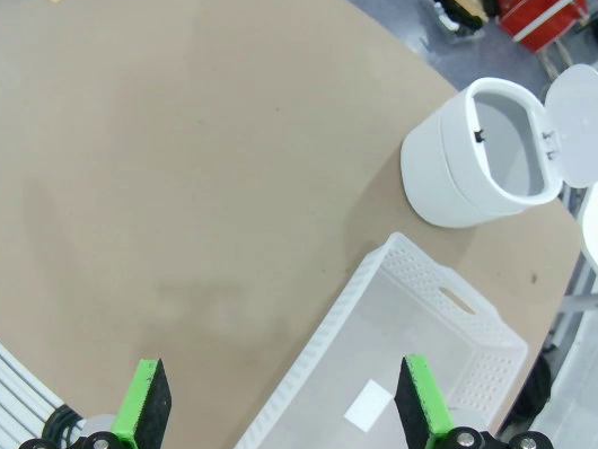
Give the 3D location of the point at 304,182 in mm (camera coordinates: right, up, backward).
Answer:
(6, 46, -443)

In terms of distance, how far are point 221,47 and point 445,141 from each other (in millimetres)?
273

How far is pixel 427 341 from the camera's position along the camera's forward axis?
445 millimetres

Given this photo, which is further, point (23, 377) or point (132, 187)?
point (23, 377)

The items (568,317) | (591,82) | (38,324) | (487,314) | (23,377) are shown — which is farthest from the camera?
(568,317)

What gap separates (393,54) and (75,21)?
411 millimetres

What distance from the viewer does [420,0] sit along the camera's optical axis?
1.71m

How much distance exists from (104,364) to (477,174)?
400 mm

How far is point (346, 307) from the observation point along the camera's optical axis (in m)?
0.37

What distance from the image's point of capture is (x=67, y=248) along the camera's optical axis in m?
0.37

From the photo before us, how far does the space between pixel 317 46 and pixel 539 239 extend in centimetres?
40.4

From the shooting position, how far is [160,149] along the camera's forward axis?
1.345ft

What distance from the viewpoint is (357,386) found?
415mm

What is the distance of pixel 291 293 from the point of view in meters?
0.42

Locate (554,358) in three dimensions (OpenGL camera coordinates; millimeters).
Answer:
(1097, -551, -1451)

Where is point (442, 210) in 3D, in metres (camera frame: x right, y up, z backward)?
(0.157, 0.017, -0.431)

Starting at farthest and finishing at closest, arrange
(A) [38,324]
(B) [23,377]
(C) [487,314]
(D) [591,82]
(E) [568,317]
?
1. (E) [568,317]
2. (B) [23,377]
3. (C) [487,314]
4. (A) [38,324]
5. (D) [591,82]

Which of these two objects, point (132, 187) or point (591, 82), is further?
point (132, 187)

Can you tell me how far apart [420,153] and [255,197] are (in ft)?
0.60

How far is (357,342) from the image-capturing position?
0.42 m

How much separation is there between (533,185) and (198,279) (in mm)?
376

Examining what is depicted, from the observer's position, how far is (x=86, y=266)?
1.211ft
